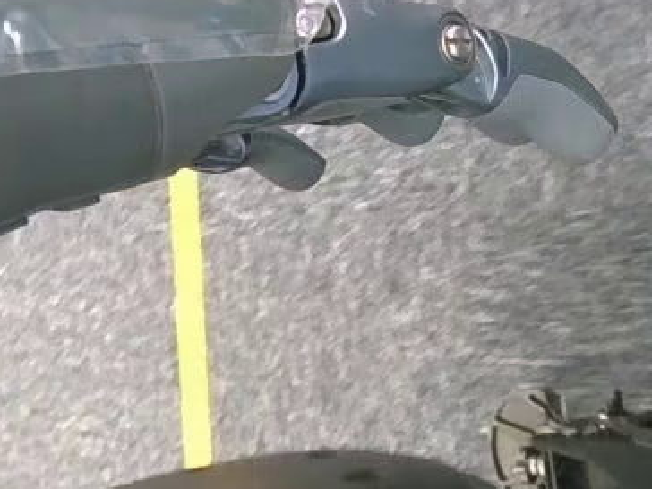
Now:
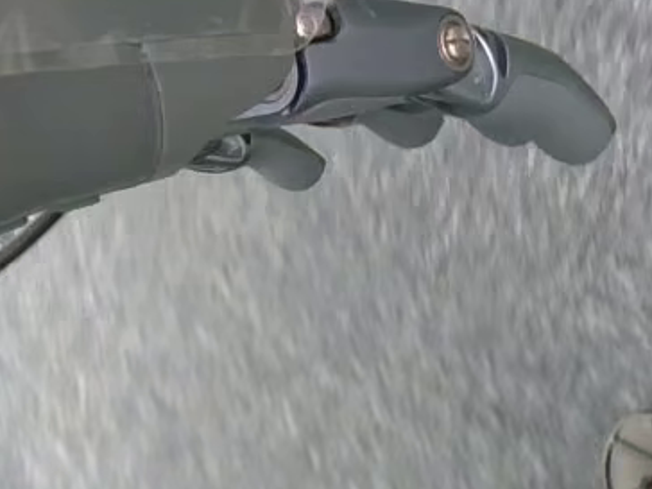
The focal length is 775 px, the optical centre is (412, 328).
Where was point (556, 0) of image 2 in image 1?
out of view
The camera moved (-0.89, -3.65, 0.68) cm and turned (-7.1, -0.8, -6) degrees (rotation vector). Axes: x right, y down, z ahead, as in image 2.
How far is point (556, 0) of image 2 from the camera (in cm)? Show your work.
In image 1: out of view, so can't triangulate
Depth ≈ 20.0 cm
